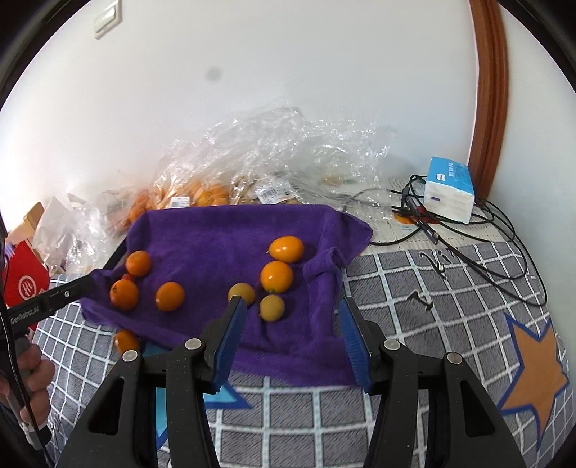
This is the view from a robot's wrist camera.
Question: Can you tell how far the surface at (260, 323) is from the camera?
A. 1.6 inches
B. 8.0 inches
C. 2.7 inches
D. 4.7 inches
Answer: B

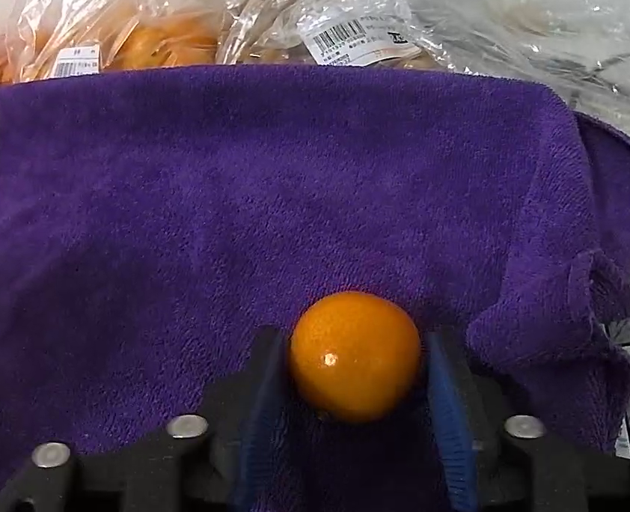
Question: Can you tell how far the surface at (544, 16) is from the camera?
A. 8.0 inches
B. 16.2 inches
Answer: A

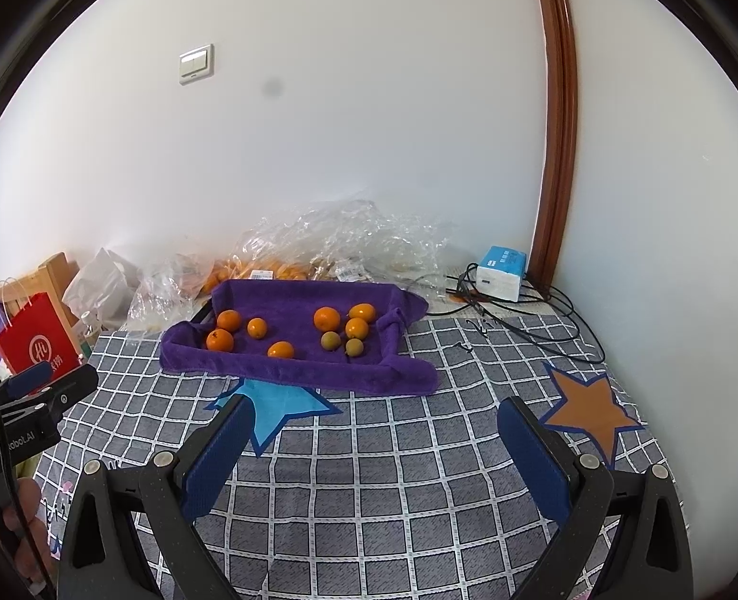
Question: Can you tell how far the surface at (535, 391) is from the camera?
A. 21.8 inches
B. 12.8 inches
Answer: B

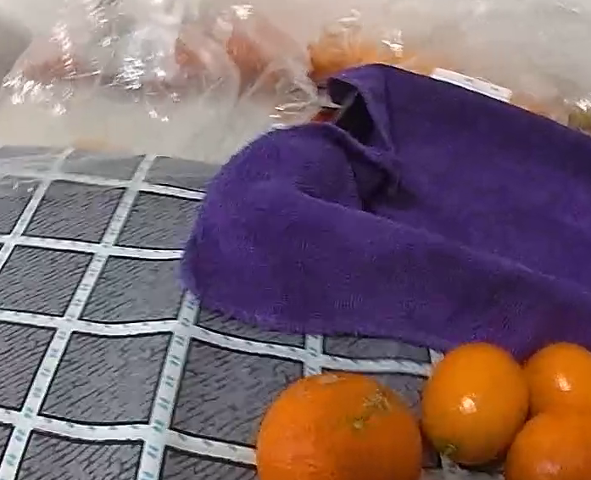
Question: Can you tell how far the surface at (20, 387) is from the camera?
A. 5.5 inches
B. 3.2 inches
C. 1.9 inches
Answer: A

